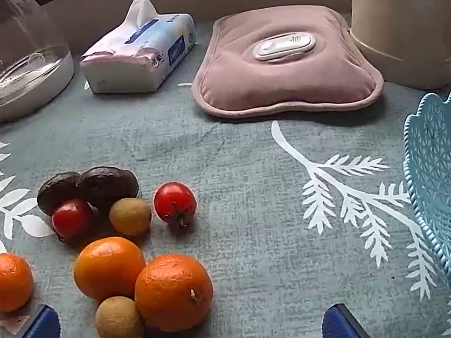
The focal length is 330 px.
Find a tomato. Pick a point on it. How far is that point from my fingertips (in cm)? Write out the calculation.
Where the fingertips would meet: at (191, 307), depth ≈ 12.9 cm
Tomato: at (175, 204), depth ≈ 19.8 cm
Ahead = object depth - fingertip depth = 19.8 - 12.9 = 6.9 cm
Right of the fingertips ≈ -0.9 cm
Down from the fingertips ≈ -4.4 cm
Distance = √(ahead² + right² + down²) = √(6.9² + (-0.9)² + (-4.4)²) = 8.2 cm
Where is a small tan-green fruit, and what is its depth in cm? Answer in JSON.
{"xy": [118, 323], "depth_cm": 15.7}
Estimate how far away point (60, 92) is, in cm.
40.7
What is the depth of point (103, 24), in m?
0.483
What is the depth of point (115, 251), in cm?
17.3
